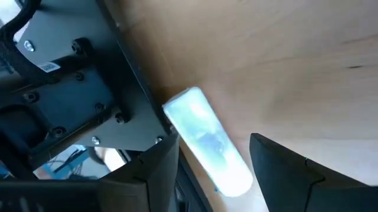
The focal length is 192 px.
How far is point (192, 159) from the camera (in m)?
0.165
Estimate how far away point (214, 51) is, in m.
0.107
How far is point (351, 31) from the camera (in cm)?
7.6
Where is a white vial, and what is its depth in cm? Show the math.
Location: (208, 140)
Edge pixels: (178, 94), (239, 195)
Apparent span = sqrt((239 - 178)^2 + (195 - 94)^2) = 118 px
Actual span ≈ 7.8 cm
Depth = focal length * actual span / apparent span = 192 * 7.8 / 118 = 12.7 cm
